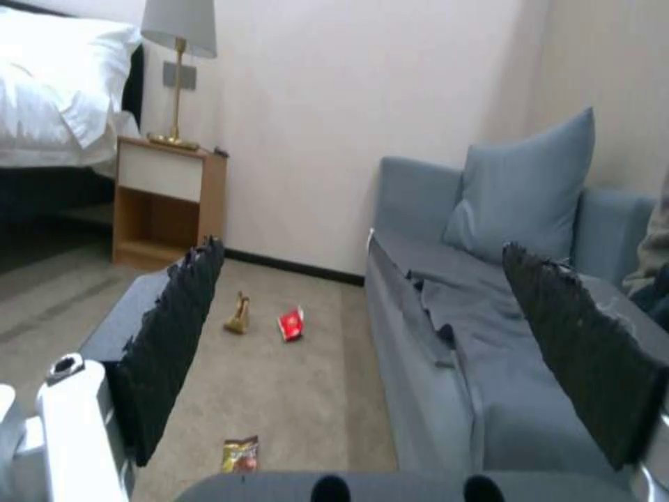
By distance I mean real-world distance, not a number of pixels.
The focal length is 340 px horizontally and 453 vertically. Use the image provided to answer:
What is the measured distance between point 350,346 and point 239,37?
1.349m

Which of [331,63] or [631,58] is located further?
[331,63]

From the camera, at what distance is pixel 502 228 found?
1.347 meters

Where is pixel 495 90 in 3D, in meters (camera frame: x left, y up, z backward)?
(-0.871, 0.658, -1.818)

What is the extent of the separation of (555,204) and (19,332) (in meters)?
1.731

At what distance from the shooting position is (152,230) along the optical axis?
180.7 centimetres

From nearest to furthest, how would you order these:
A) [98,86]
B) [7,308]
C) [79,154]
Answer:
[7,308] → [79,154] → [98,86]

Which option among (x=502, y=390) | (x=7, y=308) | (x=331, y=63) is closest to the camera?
(x=502, y=390)

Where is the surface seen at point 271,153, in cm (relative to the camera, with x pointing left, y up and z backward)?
(35.0, 41.3, -186.4)

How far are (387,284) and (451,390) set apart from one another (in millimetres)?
549

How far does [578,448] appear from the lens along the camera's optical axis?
1.411 ft

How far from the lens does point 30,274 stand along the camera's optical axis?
50.33 inches

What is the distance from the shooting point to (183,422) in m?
0.795

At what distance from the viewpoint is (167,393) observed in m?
0.086

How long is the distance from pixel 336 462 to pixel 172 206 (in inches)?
56.90

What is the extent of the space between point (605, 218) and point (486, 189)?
18.36 inches

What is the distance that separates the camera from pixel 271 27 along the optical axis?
1.775 m

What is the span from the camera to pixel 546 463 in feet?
1.395

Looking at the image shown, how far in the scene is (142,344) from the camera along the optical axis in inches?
3.01

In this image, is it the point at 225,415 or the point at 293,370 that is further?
the point at 293,370

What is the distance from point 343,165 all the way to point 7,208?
138.3 centimetres

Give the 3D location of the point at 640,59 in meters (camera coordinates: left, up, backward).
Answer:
(-1.035, 0.490, -1.134)

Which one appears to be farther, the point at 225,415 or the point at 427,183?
the point at 427,183
